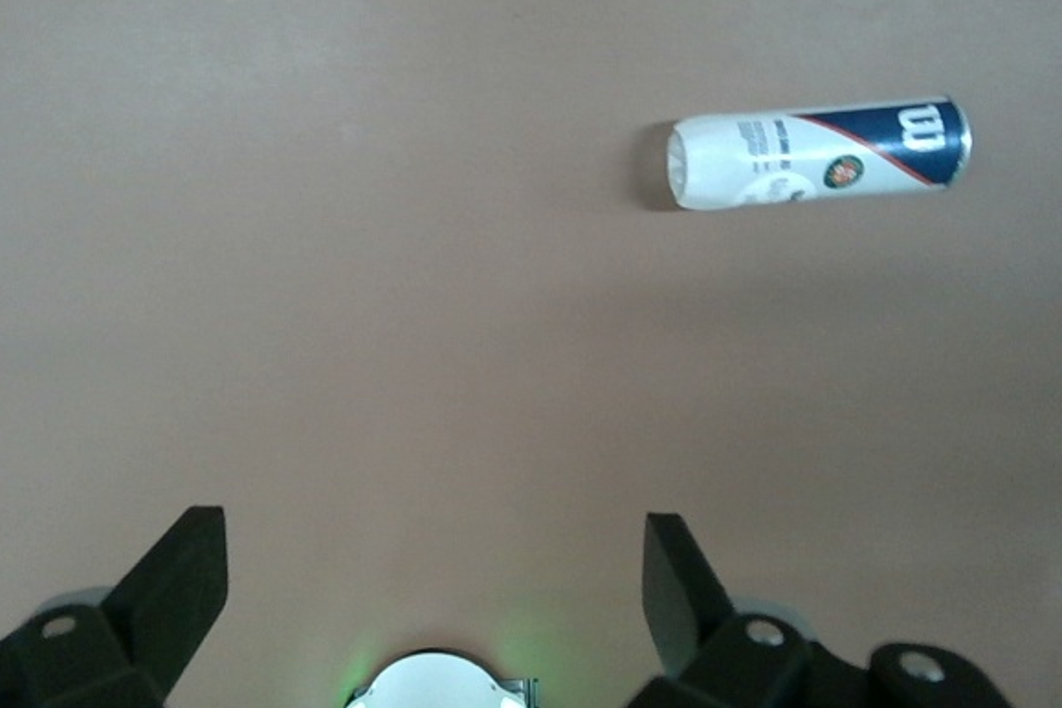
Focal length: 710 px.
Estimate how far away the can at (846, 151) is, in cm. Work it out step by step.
Actual size ≈ 22.1 cm
Edge pixels: (669, 165), (971, 142)
Size in pixels = √((971 - 669)² + (165 - 142)²) = 303 px
Distance = focal length · actual size / size in pixels = 710 · 22.1 / 303 = 51.8 cm
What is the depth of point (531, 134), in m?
0.60
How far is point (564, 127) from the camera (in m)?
0.60
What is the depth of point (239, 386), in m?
0.66
